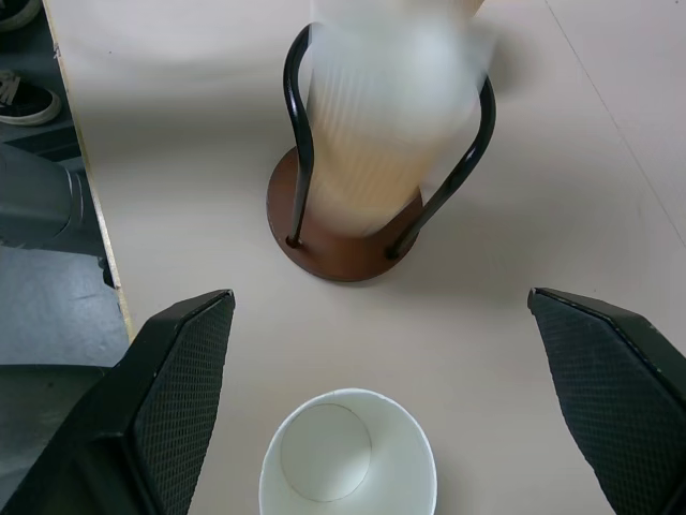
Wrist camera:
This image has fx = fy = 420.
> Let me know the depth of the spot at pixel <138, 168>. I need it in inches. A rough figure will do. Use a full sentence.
From the lens, the spot at pixel <138, 168> is about 11 in away.
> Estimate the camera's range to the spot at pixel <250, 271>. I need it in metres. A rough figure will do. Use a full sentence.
The distance from the camera to the spot at pixel <250, 271> is 0.27 m.
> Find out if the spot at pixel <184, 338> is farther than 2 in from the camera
Yes
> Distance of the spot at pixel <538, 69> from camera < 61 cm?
Yes
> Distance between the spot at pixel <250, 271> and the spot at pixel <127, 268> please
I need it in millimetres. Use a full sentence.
The estimated distance from the spot at pixel <127, 268> to the spot at pixel <250, 271> is 76 mm.
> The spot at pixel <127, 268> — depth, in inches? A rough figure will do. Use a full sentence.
In this image, the depth of the spot at pixel <127, 268> is roughly 10 in.
